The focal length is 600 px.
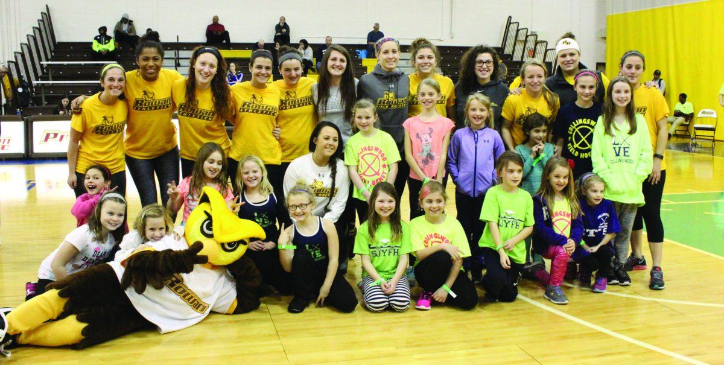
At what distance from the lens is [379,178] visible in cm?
412

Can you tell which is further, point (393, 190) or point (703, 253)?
point (703, 253)

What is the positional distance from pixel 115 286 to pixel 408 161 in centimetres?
205

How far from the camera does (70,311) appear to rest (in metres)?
3.10

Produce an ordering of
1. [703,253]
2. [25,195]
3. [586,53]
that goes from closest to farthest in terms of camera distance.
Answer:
[703,253] → [25,195] → [586,53]

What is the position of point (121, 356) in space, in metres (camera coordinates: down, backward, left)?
(0.87, -2.99, 1.20)

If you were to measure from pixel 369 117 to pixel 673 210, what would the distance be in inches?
169

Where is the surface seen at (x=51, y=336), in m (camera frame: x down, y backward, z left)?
(0.79, -3.05, 1.58)

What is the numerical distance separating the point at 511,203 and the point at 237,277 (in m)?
1.80

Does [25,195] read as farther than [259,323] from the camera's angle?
Yes

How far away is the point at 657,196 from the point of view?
4.29m

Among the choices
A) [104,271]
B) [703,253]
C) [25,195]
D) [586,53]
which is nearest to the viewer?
[104,271]

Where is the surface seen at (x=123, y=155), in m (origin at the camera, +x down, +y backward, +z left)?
(-0.19, -4.25, 1.69)

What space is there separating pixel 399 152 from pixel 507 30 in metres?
13.9

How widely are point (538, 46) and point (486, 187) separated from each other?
1452cm

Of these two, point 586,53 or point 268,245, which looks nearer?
point 268,245

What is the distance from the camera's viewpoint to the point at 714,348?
3107 mm

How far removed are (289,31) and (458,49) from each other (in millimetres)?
4675

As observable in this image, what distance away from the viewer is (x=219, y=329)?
3375 mm

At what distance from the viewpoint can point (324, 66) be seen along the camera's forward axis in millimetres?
4254

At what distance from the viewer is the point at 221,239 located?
3.51 m

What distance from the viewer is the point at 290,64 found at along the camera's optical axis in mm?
4262

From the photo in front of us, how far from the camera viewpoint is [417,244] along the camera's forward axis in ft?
12.5
